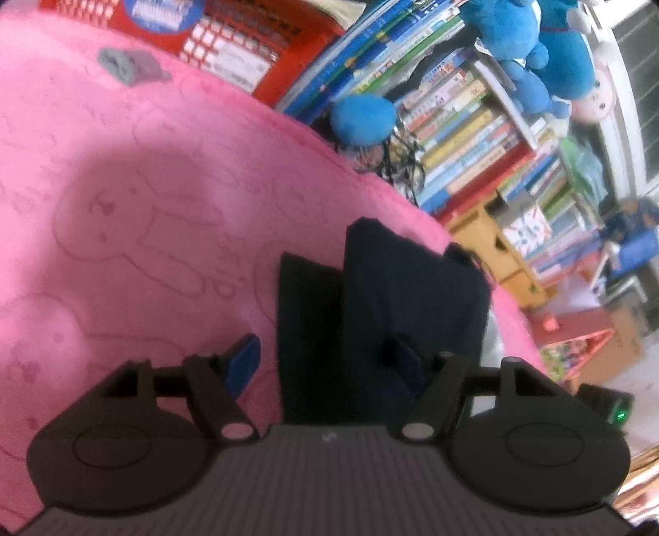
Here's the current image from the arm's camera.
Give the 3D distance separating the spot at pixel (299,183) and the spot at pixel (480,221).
0.367 metres
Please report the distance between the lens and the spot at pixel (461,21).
0.258 metres
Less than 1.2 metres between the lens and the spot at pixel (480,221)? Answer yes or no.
Yes
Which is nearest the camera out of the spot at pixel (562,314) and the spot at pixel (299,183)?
The spot at pixel (299,183)
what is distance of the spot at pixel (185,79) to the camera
0.243 metres
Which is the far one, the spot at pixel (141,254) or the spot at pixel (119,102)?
The spot at pixel (119,102)
